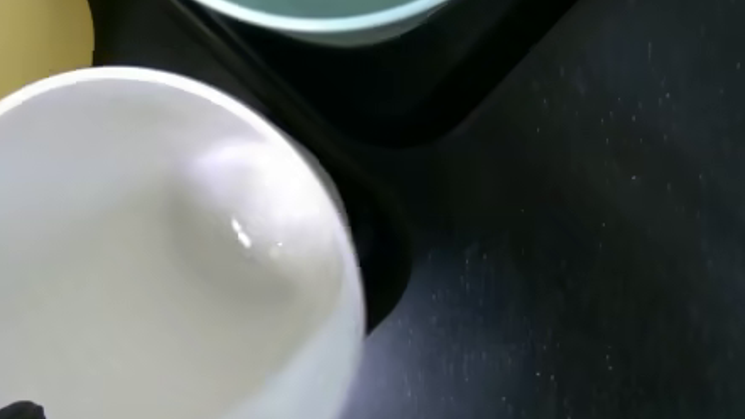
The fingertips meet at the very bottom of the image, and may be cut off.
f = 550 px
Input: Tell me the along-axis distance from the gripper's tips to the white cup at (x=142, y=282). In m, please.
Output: Roughly 0.050 meters ahead of the tips.
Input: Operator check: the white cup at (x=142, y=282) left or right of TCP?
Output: left
